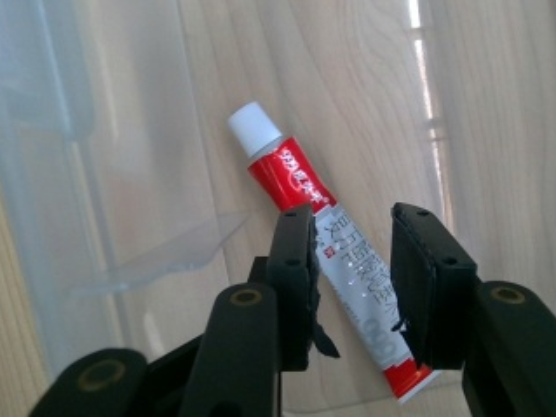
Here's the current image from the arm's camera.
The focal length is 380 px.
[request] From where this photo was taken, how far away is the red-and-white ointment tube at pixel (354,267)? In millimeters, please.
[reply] approx. 143mm
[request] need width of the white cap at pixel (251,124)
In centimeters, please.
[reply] approx. 1.3cm
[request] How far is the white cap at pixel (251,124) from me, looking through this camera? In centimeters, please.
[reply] approx. 13.5cm
